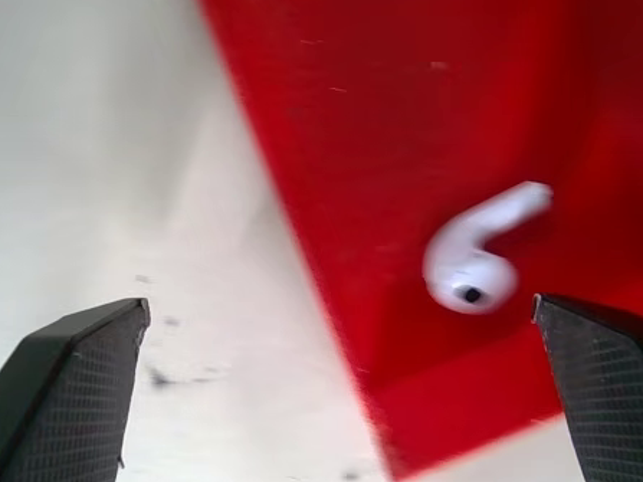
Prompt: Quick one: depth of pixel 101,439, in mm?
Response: 79 millimetres

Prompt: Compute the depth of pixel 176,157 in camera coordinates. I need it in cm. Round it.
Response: 14 centimetres

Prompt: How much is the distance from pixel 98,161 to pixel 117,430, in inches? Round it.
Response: 3 inches

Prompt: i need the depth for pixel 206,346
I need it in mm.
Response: 149 millimetres

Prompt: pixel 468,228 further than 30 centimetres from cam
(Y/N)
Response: N

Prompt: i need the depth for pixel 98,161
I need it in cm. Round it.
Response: 14 centimetres

